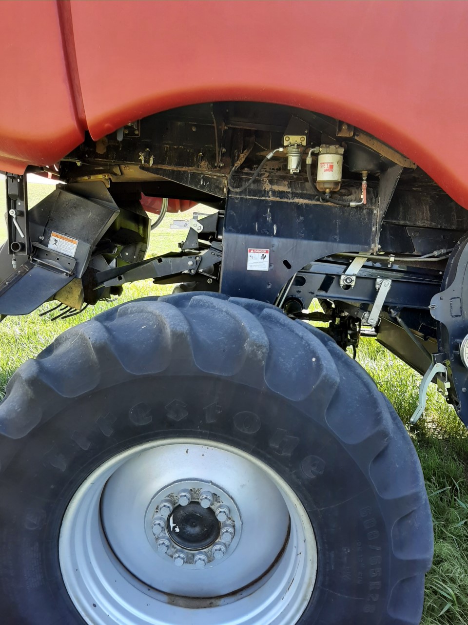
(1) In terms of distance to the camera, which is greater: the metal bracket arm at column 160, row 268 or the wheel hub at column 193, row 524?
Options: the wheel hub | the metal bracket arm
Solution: the metal bracket arm
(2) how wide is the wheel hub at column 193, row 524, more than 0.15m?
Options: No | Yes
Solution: Yes
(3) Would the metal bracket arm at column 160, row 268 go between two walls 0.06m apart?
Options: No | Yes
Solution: No
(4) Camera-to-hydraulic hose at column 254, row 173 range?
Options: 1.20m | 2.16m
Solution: 2.16m
